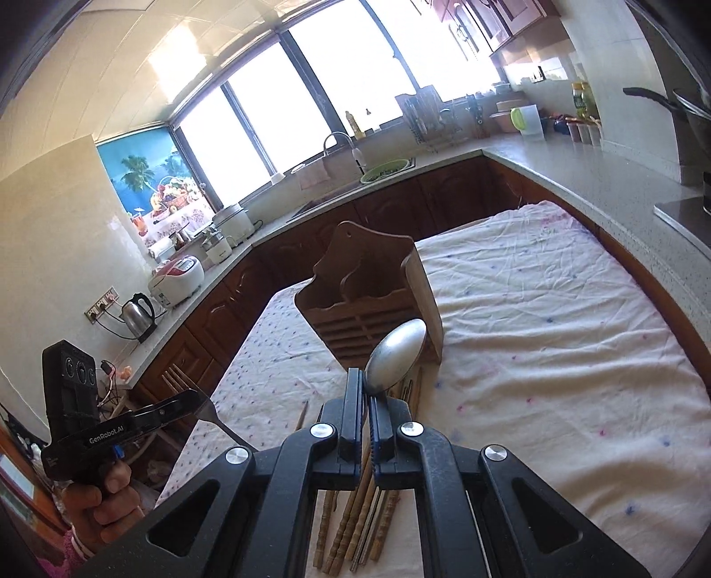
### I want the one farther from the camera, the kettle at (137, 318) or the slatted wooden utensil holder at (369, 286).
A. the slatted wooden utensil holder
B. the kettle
B

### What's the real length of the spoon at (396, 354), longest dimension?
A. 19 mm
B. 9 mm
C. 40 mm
C

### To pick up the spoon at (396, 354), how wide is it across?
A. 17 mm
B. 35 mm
A

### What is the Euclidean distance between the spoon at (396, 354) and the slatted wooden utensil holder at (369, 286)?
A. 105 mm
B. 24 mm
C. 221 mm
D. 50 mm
C

